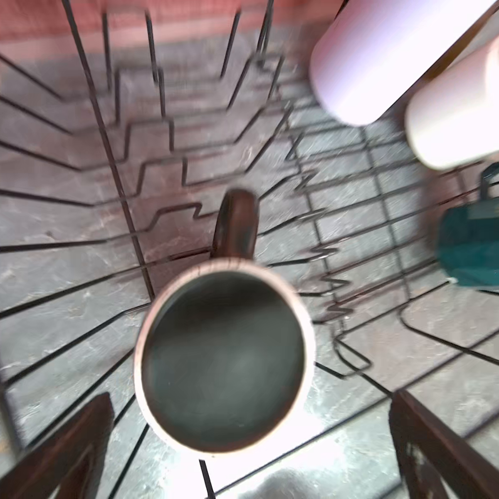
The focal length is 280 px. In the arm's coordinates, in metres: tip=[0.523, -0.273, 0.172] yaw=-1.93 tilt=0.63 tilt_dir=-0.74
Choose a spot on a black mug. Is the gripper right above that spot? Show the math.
Black mug: pixel (224, 363)
Where the gripper would land: (229, 378)
Offset right in the image: about -0.002 m
Offset up in the image: about 0.007 m
Image right, in the arm's axes = (cos(yaw), sin(yaw)) = (cos(-1.93), sin(-1.93)) = (-0.352, -0.936)
Image up, in the arm's axes = (-sin(yaw), cos(yaw)) = (0.936, -0.352)
Move = offset right * image right + offset up * image up = -0.002 * (-0.352, -0.936) + 0.007 * (0.936, -0.352) = (0.007, -0.001) m
Target = tip + move = (0.523, -0.273) + (0.007, -0.001) = (0.530, -0.274) m
Length of the move = sqrt(0.007^2 + (-0.001)^2) = 0.007 m
Lined up (within 0.02 m)? 0.007 < 0.02, so yes
